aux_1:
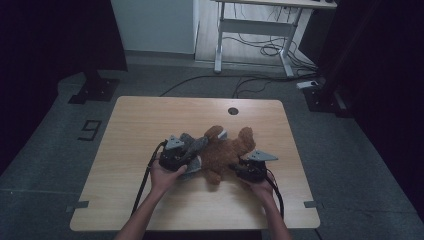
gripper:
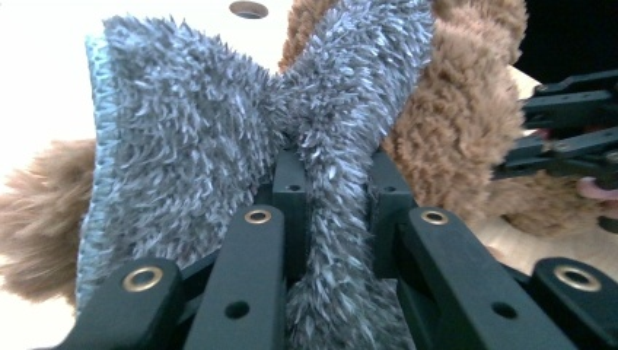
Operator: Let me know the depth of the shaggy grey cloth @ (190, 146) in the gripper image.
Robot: The depth is 100 mm.
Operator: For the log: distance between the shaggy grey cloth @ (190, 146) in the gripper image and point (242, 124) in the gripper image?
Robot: That's roughly 18 mm.
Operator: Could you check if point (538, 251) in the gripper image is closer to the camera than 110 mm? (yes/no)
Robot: no
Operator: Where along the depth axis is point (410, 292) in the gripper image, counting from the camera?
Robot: Point (410, 292) in the gripper image sits about 73 mm away.
